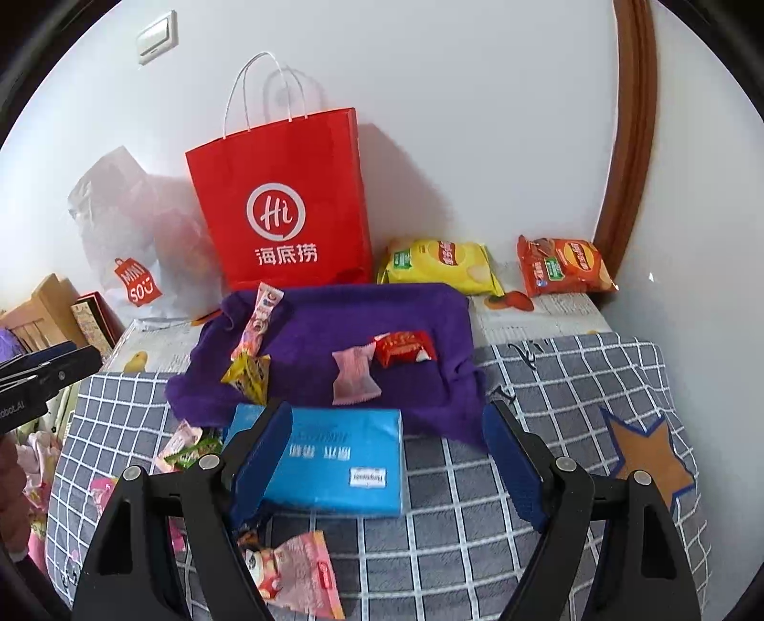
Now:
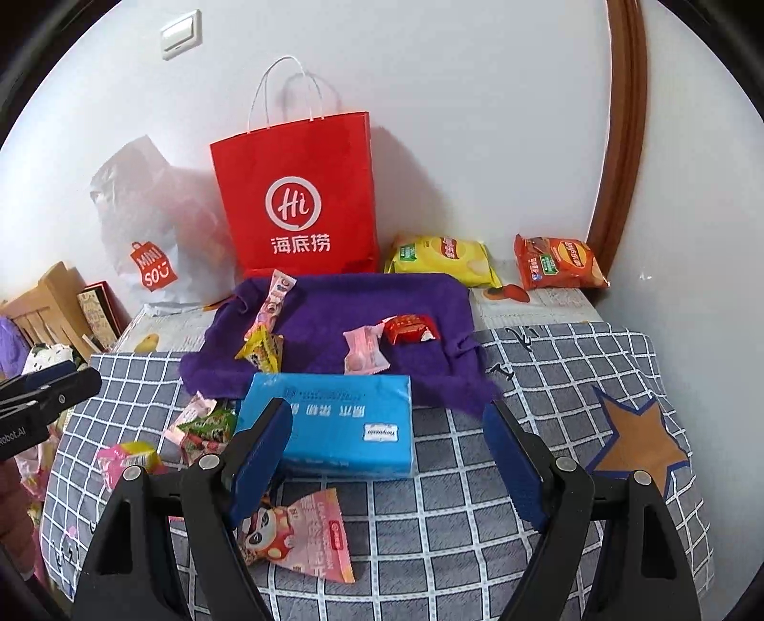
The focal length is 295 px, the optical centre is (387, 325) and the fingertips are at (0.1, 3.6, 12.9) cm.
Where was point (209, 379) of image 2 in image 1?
[194, 406]
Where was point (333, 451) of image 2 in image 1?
[319, 495]
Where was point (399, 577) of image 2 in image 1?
[390, 615]
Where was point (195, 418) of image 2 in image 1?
[182, 448]
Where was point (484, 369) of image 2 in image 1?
[484, 393]
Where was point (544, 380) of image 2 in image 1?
[548, 403]
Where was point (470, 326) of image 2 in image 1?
[468, 346]
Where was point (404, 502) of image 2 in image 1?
[396, 540]
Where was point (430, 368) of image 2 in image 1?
[425, 394]
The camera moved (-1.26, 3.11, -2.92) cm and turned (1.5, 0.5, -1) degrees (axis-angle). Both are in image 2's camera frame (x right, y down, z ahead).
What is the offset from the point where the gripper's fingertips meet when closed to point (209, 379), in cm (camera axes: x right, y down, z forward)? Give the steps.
In image 1: (194, 406)
Lens distortion: too large to triangulate
Estimated depth ≈ 28.9 cm
Right of the camera ≈ -20.4 cm
Down from the camera ≈ 6.2 cm
From the fingertips = (right, down, depth) − fingertips = (-20.4, 6.2, 28.9) − (0.1, 3.6, 12.9) = (-20.5, 2.6, 16.0) cm
Would the fingertips close on that exact spot? no
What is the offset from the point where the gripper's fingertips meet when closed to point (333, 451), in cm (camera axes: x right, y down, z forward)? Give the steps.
In image 1: (319, 495)
Lens distortion: too large to triangulate
Estimated depth ≈ 21.0 cm
Right of the camera ≈ -4.2 cm
Down from the camera ≈ 9.7 cm
From the fingertips = (right, down, depth) − fingertips = (-4.2, 9.7, 21.0) − (0.1, 3.6, 12.9) = (-4.3, 6.1, 8.1) cm
Would the fingertips close on that exact spot? no
